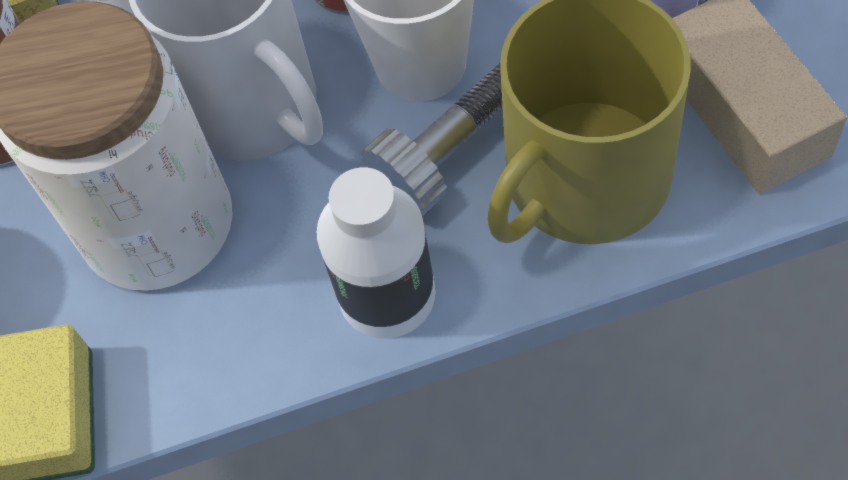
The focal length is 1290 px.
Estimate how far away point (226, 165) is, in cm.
72.9
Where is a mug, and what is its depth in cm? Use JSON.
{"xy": [589, 95], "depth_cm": 71.6}
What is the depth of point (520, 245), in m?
0.690
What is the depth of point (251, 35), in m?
0.639
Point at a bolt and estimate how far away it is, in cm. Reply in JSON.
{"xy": [433, 144], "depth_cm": 68.5}
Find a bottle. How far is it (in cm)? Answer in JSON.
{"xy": [376, 254], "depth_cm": 60.0}
